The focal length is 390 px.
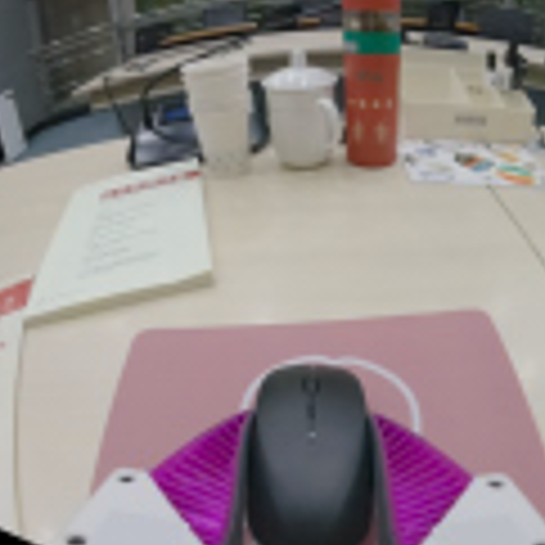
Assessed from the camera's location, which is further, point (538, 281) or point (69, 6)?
point (69, 6)

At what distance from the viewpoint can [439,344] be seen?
24.3 centimetres

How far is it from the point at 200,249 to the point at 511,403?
0.883 feet

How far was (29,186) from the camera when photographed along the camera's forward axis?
22.79 inches

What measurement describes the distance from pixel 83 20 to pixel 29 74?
985 mm

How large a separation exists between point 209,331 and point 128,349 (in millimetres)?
63

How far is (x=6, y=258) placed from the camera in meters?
0.401

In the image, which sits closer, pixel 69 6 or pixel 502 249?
pixel 502 249

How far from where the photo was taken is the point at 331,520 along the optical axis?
11.6 cm

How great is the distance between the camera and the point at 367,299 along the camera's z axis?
0.288 metres

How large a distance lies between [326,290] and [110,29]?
5276 millimetres

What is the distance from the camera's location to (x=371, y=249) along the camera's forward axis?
33.4 centimetres

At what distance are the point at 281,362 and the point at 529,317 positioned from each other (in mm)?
187

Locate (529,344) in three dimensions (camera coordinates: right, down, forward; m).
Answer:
(0.178, 0.051, 0.230)

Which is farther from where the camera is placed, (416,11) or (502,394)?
(416,11)

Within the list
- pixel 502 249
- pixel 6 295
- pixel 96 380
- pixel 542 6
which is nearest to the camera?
pixel 96 380

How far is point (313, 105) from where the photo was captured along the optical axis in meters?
0.405

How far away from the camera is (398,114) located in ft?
1.392

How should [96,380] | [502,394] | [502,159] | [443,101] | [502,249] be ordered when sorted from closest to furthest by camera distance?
[502,394] → [96,380] → [502,249] → [502,159] → [443,101]

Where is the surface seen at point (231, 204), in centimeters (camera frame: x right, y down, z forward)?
(-4.5, -7.3, 42.4)

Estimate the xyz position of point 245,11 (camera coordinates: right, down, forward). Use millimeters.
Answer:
(-369, -2866, 3646)

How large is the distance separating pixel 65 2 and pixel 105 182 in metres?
5.311

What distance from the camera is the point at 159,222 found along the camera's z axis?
38.8cm
